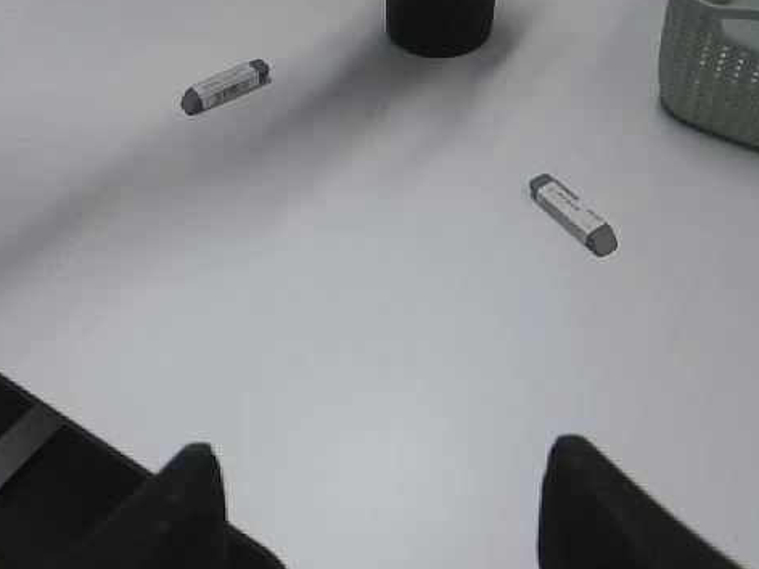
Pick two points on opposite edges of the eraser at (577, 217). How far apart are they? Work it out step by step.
True size ≈ 6.6 cm
Edge pixels: (533, 178), (614, 249)
Size in pixels = √((614 - 533)² + (249 - 178)²) = 108 px
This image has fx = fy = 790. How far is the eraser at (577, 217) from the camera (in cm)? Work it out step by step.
Depth = focal length × true size / size in pixels = 790 × 6.6 / 108 = 48.3 cm
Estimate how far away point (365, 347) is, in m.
0.42
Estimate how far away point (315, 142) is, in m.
0.51
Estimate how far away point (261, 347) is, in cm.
42.1
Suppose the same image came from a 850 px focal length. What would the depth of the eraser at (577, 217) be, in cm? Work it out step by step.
Depth = focal length × true size / size in pixels = 850 × 6.6 / 108 = 51.9 cm
